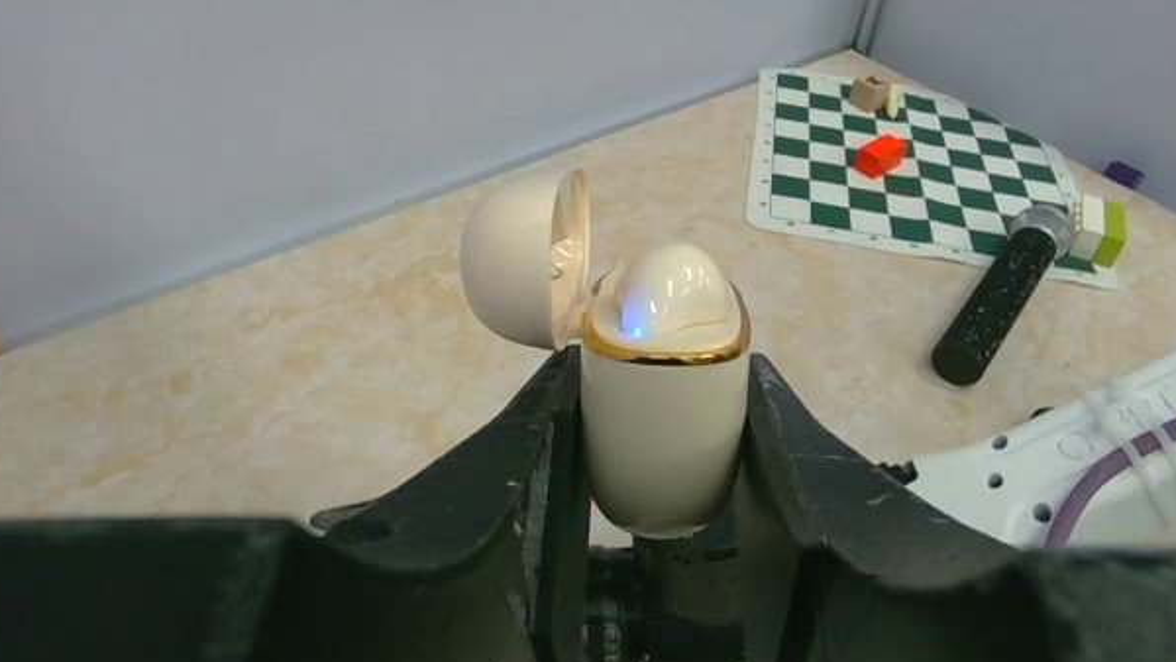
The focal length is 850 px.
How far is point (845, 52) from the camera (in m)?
1.089
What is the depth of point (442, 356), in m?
0.594
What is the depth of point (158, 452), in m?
0.507
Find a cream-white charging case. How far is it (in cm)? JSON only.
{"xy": [660, 319], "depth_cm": 10.8}
